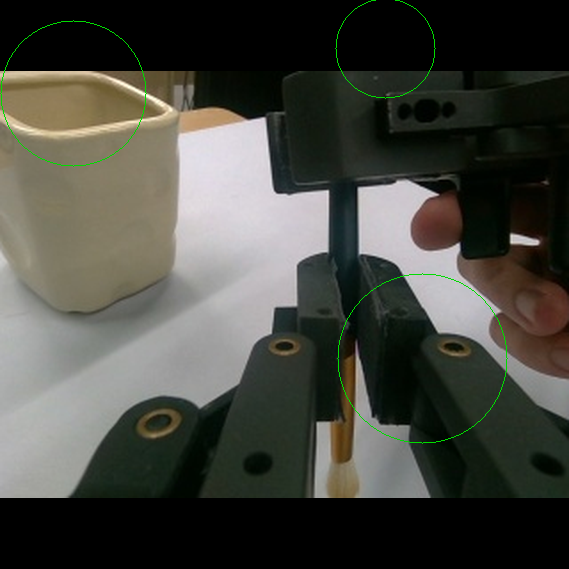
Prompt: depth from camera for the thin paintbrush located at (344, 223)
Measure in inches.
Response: 4.0 in.

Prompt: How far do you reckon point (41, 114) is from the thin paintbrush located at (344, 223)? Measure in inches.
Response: 8.1 in.

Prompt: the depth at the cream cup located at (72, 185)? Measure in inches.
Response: 6.8 in.

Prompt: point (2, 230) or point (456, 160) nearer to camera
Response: Point (456, 160).

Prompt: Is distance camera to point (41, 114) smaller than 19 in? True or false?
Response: True.

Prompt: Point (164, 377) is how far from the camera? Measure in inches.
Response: 8.3 in.

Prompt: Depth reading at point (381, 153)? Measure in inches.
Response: 3.8 in.

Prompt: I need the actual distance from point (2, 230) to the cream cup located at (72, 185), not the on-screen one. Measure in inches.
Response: 2.8 in.

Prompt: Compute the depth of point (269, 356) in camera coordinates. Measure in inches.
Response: 2.8 in.

